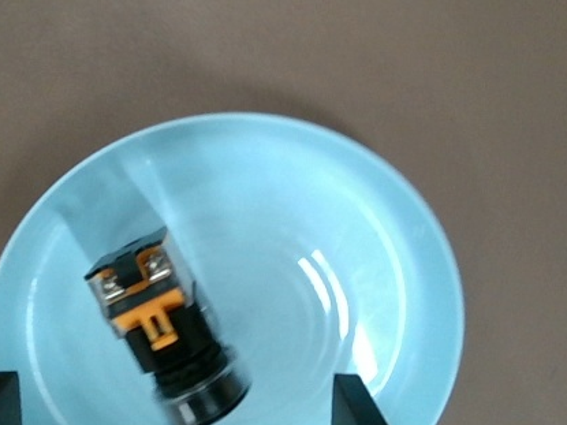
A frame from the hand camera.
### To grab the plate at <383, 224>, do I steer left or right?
Right!

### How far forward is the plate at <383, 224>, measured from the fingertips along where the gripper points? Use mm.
About 50 millimetres, forward only.

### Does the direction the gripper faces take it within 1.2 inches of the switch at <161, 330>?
Yes

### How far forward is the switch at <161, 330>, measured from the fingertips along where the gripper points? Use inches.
0.7 inches or so.

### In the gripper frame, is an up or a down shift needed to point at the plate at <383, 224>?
It's up in the gripper's frame.

